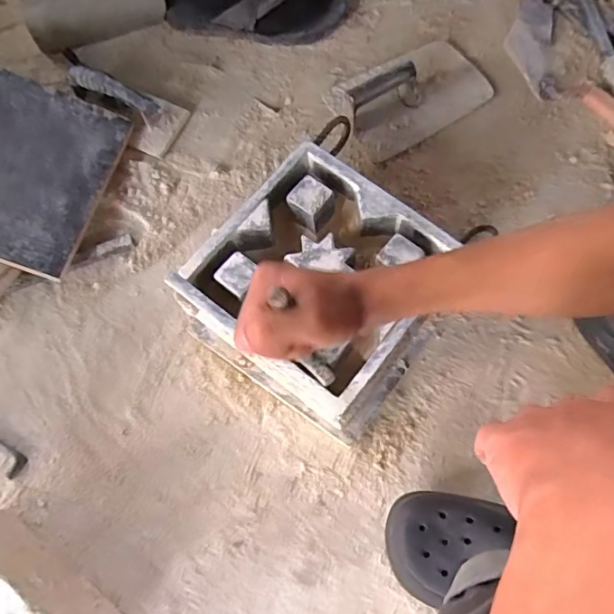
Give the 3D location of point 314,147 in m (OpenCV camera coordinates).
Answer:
(0.010, -0.180, 0.593)

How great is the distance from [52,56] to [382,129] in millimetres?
510

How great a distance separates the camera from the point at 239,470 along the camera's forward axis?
23.85 inches

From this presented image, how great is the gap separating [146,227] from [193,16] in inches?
14.40

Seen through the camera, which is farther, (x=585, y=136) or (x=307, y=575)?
(x=585, y=136)

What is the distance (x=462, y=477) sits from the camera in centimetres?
58.7

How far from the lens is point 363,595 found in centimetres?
54.4

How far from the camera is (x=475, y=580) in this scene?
0.398 metres

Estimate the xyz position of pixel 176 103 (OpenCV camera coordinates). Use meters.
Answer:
(-0.186, -0.296, 0.786)

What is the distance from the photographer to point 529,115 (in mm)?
768

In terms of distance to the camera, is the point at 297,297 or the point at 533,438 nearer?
the point at 533,438

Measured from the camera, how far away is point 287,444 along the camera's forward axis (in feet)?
2.020

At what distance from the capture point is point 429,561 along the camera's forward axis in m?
0.497

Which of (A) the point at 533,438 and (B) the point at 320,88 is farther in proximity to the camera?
(B) the point at 320,88

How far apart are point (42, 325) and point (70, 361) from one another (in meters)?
0.064

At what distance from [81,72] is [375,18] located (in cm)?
44.1

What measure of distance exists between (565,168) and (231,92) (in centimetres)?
51.1

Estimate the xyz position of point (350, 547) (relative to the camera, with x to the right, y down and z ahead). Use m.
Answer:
(0.050, 0.271, 0.567)

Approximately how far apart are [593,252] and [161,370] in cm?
50.8

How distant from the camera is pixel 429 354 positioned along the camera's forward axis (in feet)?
2.092

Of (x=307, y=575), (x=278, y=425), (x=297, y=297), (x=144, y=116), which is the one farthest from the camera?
(x=144, y=116)

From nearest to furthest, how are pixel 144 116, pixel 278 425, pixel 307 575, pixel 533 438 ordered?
pixel 533 438
pixel 307 575
pixel 278 425
pixel 144 116

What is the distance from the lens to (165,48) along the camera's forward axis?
82.5 centimetres
